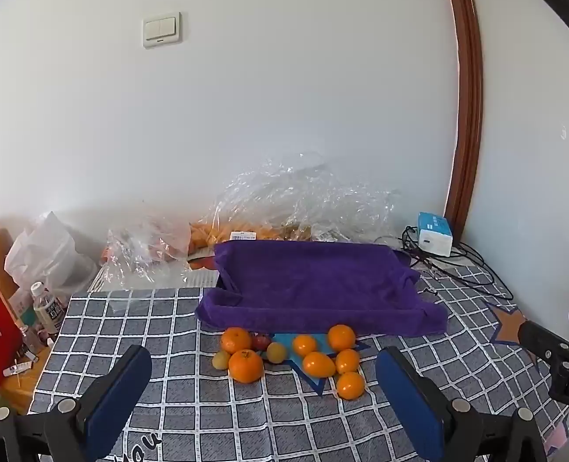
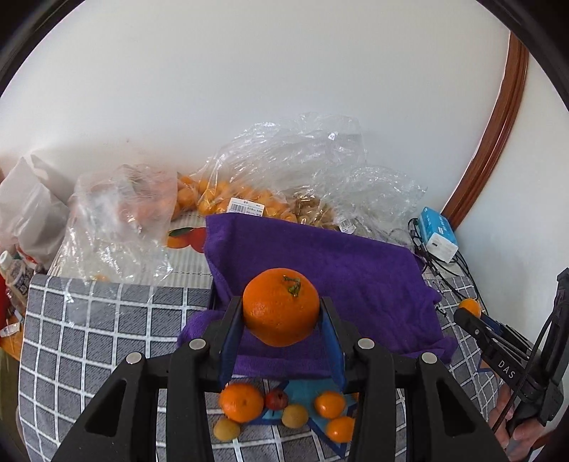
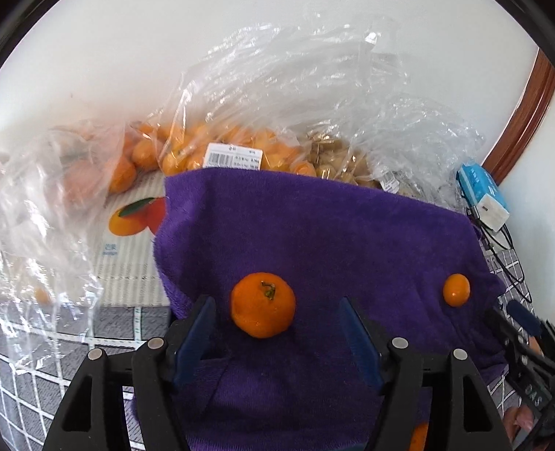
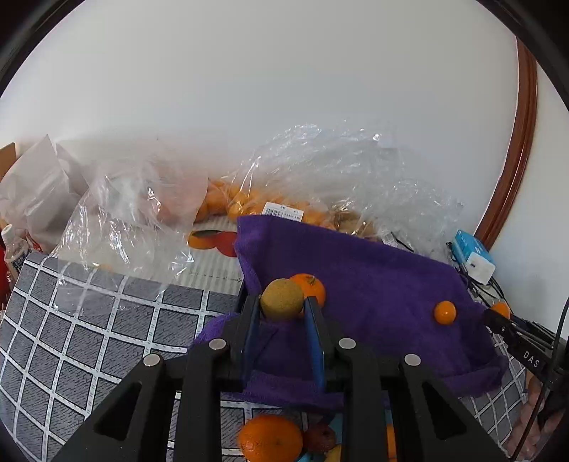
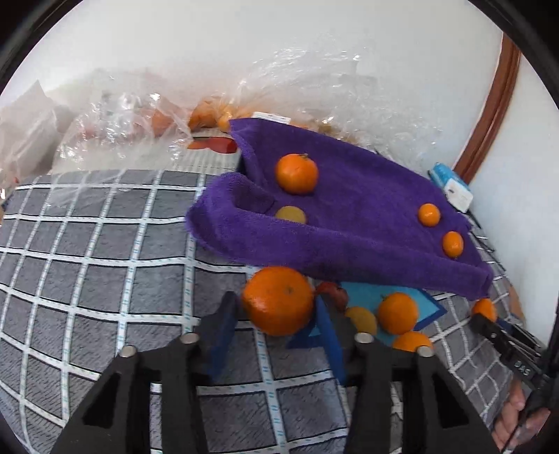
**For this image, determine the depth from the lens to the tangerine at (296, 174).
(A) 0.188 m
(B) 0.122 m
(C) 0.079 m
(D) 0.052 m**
(A) 0.188 m

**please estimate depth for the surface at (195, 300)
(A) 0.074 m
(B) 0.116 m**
(B) 0.116 m

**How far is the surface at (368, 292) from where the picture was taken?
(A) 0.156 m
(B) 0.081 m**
(A) 0.156 m

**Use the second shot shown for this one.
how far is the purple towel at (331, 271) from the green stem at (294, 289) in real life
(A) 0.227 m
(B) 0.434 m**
(A) 0.227 m

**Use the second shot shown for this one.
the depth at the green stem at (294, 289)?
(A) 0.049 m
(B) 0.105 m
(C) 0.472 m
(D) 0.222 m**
(B) 0.105 m

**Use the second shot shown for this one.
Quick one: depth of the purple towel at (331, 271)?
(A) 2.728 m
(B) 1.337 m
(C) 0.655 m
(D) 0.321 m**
(D) 0.321 m

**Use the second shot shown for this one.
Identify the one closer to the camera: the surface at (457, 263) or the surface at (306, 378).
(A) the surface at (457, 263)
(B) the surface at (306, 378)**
(B) the surface at (306, 378)

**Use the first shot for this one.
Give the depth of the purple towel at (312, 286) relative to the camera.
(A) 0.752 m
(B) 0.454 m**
(B) 0.454 m

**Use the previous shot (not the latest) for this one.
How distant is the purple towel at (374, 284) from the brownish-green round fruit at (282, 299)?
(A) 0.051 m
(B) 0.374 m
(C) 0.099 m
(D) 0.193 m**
(D) 0.193 m

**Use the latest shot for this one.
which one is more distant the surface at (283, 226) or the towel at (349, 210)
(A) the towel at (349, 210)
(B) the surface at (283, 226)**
(A) the towel at (349, 210)

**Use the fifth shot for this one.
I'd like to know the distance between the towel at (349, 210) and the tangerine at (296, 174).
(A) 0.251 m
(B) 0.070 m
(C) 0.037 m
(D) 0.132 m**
(B) 0.070 m

